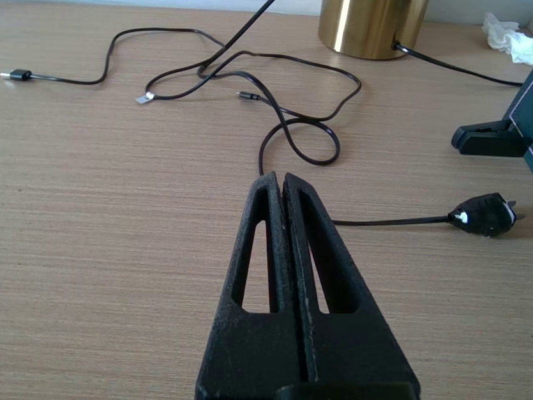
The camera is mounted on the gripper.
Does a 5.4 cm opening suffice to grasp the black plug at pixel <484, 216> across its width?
Yes.
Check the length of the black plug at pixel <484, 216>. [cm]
4.8 cm.
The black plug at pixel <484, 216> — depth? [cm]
31.0 cm.
